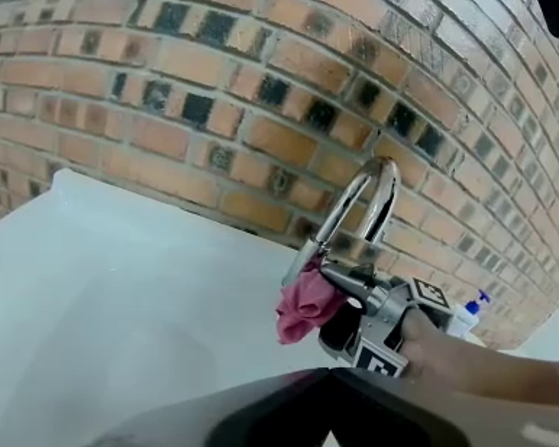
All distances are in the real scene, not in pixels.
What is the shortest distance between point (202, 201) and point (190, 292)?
161 mm

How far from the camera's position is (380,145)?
0.336 m

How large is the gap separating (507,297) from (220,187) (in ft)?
2.962

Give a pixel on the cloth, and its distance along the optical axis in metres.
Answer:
(307, 300), 0.270 metres

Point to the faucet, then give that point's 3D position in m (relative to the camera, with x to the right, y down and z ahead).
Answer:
[375,203], at (0.083, -0.019, 0.180)

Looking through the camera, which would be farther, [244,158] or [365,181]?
[244,158]

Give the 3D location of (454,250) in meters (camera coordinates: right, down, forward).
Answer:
(0.396, 0.053, 0.400)

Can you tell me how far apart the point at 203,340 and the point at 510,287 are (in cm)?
85.2

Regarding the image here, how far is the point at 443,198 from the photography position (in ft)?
1.167

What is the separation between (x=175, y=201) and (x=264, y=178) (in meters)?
0.166

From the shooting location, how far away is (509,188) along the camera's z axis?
32.6 cm

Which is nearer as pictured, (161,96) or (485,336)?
(161,96)

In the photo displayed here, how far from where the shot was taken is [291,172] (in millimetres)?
362

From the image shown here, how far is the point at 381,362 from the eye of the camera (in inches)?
7.06

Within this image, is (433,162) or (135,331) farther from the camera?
(433,162)

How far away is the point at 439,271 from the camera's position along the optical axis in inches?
16.76

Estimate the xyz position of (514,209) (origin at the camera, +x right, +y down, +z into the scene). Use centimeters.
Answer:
(54.5, -5.8, 34.2)

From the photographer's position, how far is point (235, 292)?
331mm

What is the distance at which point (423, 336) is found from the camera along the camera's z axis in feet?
0.601
